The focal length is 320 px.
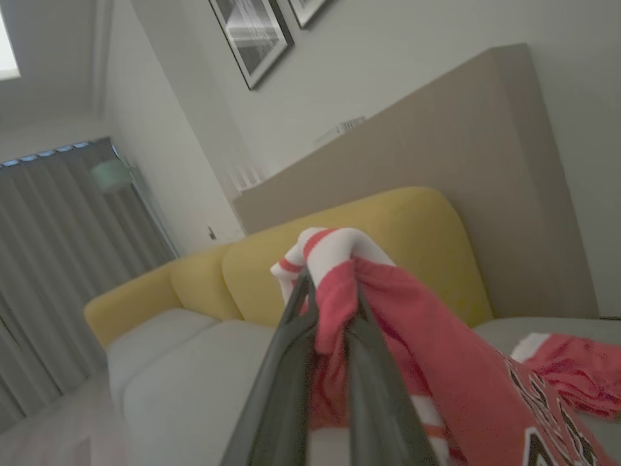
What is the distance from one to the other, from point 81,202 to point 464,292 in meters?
3.643

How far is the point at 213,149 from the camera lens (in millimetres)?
1912

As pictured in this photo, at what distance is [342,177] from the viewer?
3.761ft

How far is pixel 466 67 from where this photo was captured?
70.4 cm

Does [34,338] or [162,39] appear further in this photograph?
[34,338]

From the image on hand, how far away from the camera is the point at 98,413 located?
2069 mm

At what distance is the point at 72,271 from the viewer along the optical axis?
3.073m

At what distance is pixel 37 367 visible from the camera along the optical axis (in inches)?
109.77

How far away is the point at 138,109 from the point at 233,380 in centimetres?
228.3

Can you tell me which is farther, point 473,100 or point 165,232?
point 165,232

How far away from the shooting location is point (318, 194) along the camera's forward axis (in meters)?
1.288

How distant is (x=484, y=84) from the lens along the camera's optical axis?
69.3 cm

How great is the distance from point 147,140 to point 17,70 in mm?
991

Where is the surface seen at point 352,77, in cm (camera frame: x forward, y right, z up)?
(126.8, 17.0, 61.7)

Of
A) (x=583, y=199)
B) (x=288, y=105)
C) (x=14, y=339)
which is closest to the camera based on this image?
(x=583, y=199)

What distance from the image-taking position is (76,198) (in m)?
3.188

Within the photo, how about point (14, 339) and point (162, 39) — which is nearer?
point (162, 39)

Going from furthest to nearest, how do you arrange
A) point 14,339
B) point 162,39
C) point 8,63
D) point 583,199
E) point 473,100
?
1. point 14,339
2. point 8,63
3. point 162,39
4. point 583,199
5. point 473,100

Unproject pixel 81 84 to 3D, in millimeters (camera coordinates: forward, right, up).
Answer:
(2874, -2033, 1324)

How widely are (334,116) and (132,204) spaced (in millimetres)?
2895

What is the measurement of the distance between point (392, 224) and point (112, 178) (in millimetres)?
2947

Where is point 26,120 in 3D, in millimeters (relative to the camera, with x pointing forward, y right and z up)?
(2994, -2658, 1053)

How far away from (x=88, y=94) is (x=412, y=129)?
3.409 metres
